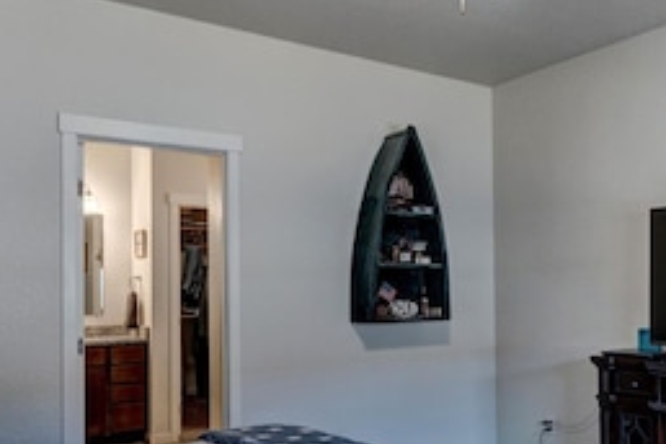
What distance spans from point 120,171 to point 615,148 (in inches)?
161

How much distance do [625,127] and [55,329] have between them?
9.77 ft

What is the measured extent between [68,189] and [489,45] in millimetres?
2214

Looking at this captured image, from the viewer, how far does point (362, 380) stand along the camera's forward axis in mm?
4175

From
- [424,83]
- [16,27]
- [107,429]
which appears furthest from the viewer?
[107,429]

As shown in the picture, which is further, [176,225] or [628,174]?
[176,225]

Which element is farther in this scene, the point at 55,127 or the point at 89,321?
the point at 89,321

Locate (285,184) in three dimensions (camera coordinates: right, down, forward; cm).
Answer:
(-22, -19, 410)

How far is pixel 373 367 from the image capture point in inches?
166

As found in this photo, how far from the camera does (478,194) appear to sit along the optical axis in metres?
4.66

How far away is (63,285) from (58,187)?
1.44 ft

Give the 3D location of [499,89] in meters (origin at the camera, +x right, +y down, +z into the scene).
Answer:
(1.13, -0.88, 4.72)

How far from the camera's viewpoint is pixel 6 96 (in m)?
3.52

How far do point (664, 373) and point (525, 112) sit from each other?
2.09 m

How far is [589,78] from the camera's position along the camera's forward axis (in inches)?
158

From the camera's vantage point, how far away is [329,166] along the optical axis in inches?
166

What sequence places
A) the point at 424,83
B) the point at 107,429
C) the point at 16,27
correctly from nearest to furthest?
the point at 16,27
the point at 424,83
the point at 107,429

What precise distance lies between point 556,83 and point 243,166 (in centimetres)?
189

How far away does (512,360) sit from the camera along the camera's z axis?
4.45 meters

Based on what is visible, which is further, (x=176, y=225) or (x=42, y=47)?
(x=176, y=225)

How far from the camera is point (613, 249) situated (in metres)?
3.78

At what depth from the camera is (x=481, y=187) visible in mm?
4680

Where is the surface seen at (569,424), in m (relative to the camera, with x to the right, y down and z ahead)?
(1.39, 1.19, 3.96)
